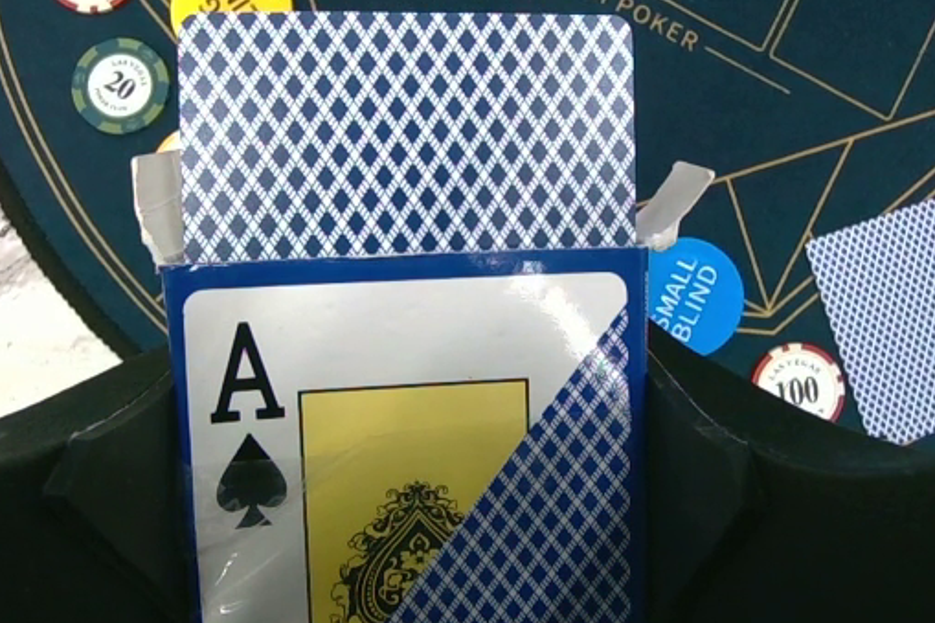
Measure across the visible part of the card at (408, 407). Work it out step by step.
Physical size ≈ 4.4 cm
Edge pixels: (402, 257), (416, 581)
Apparent size = √((416 - 402)² + (581 - 257)²) = 324 px
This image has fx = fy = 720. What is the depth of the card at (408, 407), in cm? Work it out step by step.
Distance = focal length · physical size / apparent size = 720 · 4.4 / 324 = 9.8 cm
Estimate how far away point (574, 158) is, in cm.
10.0
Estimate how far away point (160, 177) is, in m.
0.098
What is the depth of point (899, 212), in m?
0.307
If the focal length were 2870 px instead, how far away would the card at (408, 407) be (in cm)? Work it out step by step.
Distance = focal length · physical size / apparent size = 2870 · 4.4 / 324 = 39.0 cm
